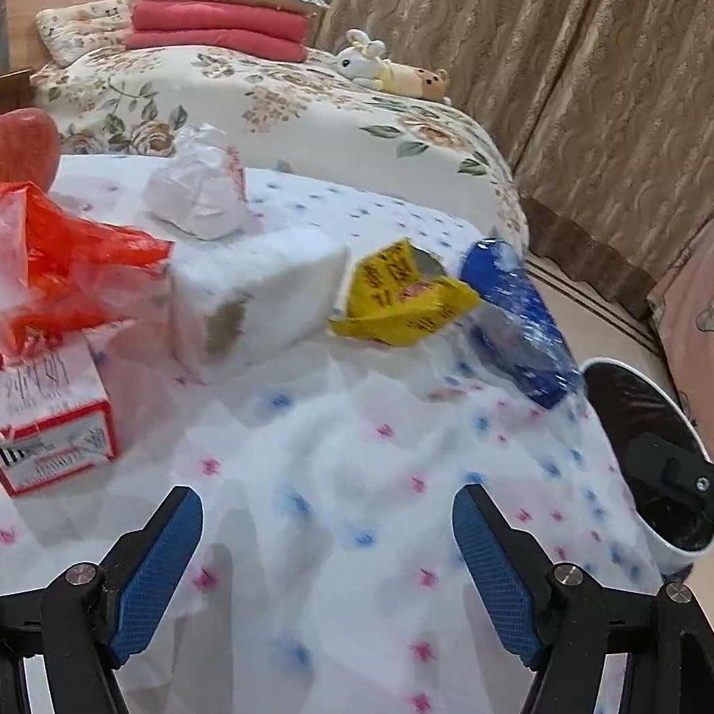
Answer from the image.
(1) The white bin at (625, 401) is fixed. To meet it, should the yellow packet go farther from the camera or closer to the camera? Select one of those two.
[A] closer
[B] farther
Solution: [B] farther
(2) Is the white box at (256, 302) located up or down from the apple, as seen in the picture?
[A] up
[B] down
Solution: [B] down
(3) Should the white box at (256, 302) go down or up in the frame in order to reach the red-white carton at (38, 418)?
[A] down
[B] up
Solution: [A] down
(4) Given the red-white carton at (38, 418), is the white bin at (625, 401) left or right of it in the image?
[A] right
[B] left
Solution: [A] right
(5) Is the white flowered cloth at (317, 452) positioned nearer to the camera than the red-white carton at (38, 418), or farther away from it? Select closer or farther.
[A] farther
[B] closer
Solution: [A] farther
